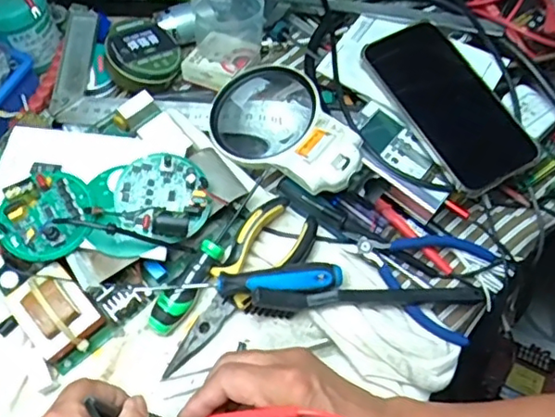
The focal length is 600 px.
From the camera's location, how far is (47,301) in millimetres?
429

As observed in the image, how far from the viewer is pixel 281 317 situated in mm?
450

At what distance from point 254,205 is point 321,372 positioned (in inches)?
6.47

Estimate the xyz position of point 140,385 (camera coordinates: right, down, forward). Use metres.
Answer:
(-0.101, 0.131, 0.441)

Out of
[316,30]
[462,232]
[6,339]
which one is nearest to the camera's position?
[6,339]

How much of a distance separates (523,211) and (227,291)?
0.264 m

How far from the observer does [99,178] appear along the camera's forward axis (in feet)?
1.513

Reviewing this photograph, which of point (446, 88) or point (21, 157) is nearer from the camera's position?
point (21, 157)

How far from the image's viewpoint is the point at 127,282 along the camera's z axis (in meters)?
0.455

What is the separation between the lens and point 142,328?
45.5 cm

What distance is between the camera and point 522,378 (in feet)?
3.220

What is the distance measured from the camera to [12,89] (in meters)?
0.511

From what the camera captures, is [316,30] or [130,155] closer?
[130,155]

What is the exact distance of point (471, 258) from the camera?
0.483m

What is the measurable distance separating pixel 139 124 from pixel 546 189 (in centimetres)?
34.9

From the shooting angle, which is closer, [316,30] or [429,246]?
[429,246]

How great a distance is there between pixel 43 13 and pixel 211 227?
23.9 cm

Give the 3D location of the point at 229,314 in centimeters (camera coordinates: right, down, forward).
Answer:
(-3.7, 8.0, 45.2)

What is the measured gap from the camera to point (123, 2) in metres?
0.585

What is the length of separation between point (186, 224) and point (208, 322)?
0.076 m

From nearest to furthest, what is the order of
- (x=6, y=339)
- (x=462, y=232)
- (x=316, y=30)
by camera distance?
(x=6, y=339) < (x=462, y=232) < (x=316, y=30)

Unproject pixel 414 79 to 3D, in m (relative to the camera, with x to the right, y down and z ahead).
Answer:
(0.126, -0.119, 0.549)

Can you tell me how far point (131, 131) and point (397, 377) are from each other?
0.292m
